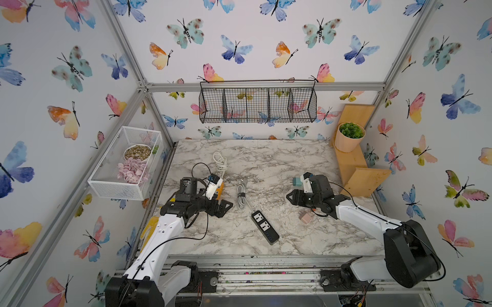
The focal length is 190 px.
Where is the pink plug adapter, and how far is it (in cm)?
(306, 219), 89.9 cm
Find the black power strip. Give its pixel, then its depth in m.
(265, 228), 0.860 m
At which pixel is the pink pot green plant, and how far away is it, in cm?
(349, 135), 101.5 cm
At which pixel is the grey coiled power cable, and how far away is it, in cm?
(242, 201), 94.5 cm
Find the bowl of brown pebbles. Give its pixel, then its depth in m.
(143, 152), 0.712 m
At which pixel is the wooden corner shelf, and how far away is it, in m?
(355, 177), 0.870 m
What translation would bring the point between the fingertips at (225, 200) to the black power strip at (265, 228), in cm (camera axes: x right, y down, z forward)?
16.9, 13.5, 5.1
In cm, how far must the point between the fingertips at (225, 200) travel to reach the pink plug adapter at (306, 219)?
38.7
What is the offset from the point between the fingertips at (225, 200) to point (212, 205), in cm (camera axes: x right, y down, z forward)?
-3.7, -0.1, -9.9
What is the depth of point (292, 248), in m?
0.837
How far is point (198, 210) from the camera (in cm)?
68.0
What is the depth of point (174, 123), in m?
1.153
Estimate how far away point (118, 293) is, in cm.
38.4
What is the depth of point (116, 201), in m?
0.800
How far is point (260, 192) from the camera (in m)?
1.011
